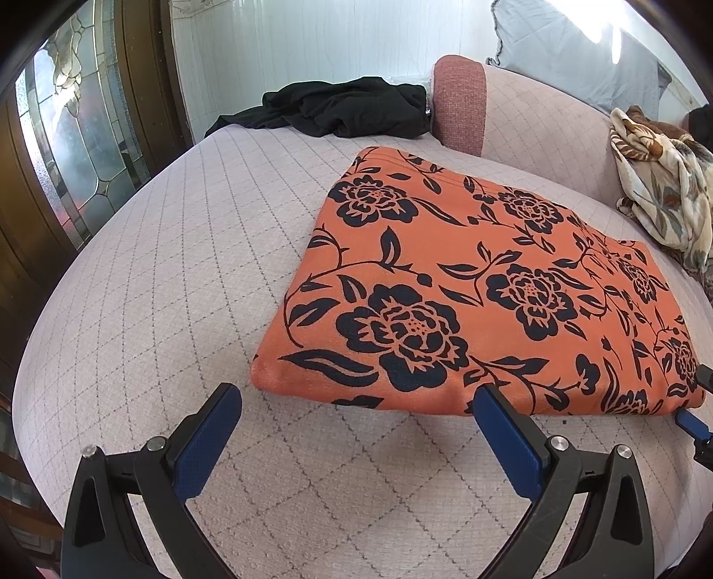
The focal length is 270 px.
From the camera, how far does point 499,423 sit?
8.2 cm

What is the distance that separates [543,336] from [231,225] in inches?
12.09

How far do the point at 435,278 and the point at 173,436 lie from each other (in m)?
0.17

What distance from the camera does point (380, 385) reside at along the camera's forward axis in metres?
0.13

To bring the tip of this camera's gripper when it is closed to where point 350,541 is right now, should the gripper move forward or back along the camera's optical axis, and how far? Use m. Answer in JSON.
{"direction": "back", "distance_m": 0.028}

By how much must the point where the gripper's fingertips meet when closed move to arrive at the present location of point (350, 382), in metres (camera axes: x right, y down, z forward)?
(-0.003, 0.003, 0.003)

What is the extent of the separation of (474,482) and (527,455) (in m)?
0.09

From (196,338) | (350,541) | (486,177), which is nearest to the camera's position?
(350,541)

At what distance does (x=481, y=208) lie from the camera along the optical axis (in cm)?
24.0

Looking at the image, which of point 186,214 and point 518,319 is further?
point 186,214

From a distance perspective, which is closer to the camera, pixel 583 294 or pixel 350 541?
pixel 350 541

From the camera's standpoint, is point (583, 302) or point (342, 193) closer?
point (583, 302)

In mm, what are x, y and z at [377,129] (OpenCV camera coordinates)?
(37, -306, 399)

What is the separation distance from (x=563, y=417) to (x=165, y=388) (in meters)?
0.29

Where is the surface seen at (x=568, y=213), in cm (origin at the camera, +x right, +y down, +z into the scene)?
(25.3, -11.2, 23.9)

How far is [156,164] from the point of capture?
0.63 metres

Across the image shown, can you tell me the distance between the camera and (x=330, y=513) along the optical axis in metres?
0.11

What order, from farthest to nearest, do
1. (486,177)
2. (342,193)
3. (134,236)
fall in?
(486,177)
(134,236)
(342,193)

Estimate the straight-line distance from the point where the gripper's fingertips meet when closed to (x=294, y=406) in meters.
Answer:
0.05

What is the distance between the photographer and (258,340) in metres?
0.18

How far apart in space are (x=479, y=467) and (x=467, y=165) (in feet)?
1.47

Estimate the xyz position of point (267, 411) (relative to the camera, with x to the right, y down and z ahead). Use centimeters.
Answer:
(-5.3, 6.2, 14.8)

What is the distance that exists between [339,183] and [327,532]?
271 millimetres

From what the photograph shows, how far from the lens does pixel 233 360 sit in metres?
0.17

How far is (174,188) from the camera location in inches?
13.64

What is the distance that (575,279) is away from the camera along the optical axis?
183 mm

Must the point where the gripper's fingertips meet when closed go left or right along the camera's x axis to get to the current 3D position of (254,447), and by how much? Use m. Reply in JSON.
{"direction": "left", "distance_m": 0.058}
